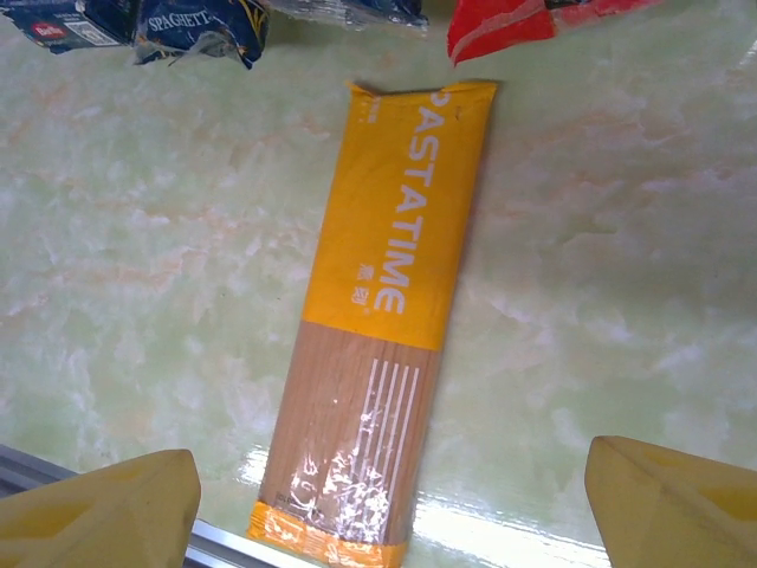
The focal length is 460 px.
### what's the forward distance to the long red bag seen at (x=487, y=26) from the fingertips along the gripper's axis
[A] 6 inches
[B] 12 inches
[A]

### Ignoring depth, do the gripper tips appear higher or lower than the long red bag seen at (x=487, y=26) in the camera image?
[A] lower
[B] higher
[A]

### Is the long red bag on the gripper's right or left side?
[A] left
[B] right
[B]

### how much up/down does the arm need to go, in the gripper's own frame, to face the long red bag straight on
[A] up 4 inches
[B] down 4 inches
[A]

